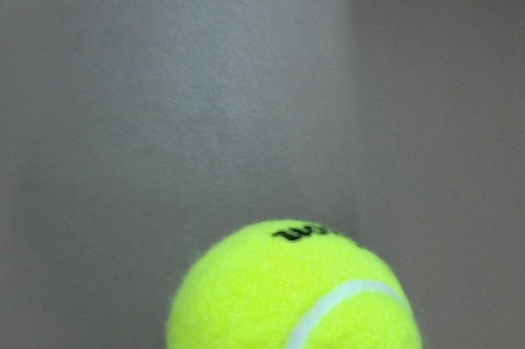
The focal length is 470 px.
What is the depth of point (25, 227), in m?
0.192
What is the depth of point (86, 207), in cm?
19.9
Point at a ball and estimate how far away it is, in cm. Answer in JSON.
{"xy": [285, 298], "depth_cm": 11.4}
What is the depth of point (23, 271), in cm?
18.7
